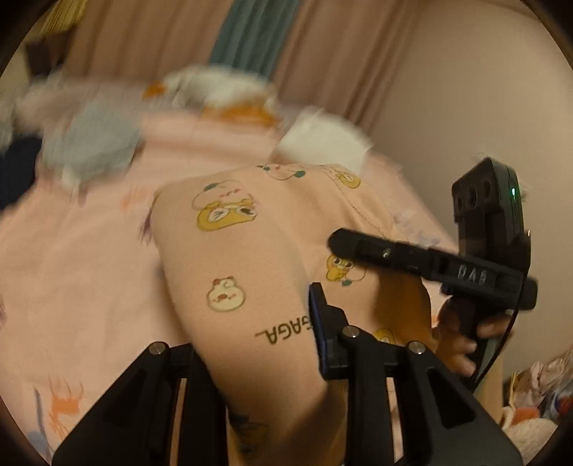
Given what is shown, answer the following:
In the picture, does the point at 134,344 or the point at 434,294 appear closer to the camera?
the point at 134,344

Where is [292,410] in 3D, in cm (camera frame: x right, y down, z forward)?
(0.2, 6.6, 6.3)

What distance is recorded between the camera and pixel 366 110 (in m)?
1.387

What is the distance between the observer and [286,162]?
55.2cm

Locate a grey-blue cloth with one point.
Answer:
(93, 147)

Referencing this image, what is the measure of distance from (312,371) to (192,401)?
43 mm

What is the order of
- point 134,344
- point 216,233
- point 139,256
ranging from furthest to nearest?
point 139,256 → point 134,344 → point 216,233

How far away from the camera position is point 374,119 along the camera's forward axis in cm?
143.9

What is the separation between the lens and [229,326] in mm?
70

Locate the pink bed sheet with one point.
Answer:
[72, 272]

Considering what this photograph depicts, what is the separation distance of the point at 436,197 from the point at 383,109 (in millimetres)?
806

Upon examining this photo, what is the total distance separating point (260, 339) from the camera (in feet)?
0.225

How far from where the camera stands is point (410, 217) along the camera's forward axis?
69.8cm

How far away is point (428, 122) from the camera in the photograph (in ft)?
3.455

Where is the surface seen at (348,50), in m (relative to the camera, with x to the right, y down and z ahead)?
(0.393, -1.181, 0.999)

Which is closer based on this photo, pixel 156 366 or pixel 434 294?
pixel 156 366

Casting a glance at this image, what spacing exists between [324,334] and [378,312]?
66 millimetres

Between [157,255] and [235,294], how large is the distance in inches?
9.86

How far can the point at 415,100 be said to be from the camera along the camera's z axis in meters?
1.103

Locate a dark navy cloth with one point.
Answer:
(18, 169)
